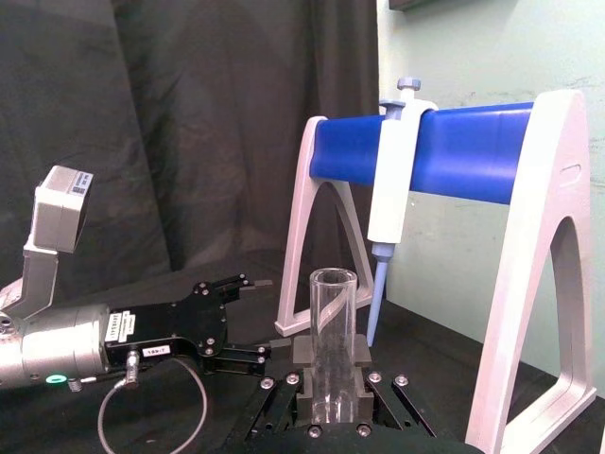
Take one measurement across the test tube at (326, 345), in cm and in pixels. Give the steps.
Real size ≈ 1.5 cm
Edge pixels: (312, 345), (353, 345)
Size in pixels = 353 - 312 = 41 px
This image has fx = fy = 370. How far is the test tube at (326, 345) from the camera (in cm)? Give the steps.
Distance from the camera = focal length · real size / size in pixels = 370 · 1.5 / 41 = 13.5 cm
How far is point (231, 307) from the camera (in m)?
0.574
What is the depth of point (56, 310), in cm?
29.8
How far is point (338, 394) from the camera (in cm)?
13.8
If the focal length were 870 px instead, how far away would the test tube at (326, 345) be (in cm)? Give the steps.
Distance from the camera = focal length · real size / size in pixels = 870 · 1.5 / 41 = 31.8 cm
